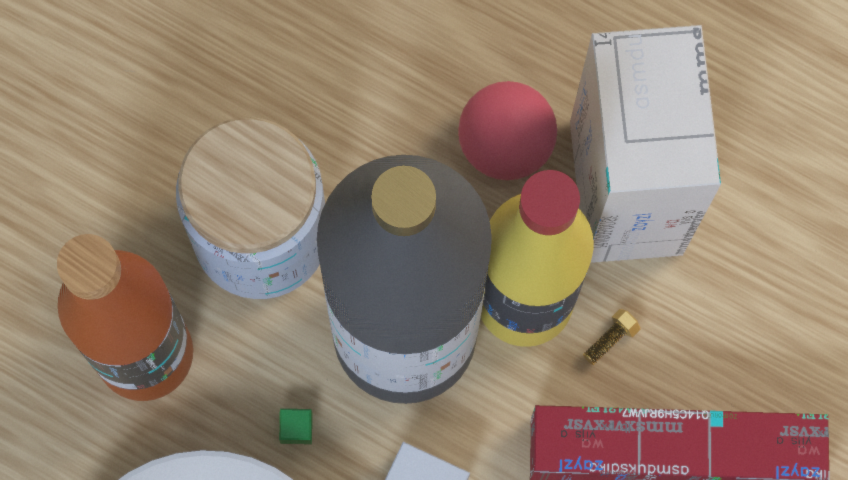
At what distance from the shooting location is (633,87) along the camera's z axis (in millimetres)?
1127

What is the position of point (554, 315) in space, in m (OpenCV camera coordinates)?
(0.075, 0.043, 1.181)

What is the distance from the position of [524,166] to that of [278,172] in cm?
16.6

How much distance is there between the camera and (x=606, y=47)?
113.2cm

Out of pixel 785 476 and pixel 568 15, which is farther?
pixel 568 15

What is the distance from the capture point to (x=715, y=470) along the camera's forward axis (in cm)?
119.0

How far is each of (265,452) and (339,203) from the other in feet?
0.88

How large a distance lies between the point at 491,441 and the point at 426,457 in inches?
2.26

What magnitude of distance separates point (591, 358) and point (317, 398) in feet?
0.55

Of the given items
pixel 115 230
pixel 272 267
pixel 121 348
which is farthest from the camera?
pixel 115 230

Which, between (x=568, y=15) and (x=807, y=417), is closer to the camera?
(x=807, y=417)

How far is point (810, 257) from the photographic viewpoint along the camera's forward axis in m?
1.27

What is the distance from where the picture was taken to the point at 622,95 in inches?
44.32

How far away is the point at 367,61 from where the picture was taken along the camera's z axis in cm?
130.1

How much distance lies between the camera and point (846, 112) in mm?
1295

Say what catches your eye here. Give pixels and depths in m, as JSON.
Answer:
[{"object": "cube", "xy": [295, 426], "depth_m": 1.224}, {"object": "bottle", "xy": [536, 261], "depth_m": 1.094}]

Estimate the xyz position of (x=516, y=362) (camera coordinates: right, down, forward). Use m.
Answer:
(0.056, 0.075, 1.253)

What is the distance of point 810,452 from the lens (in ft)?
3.92
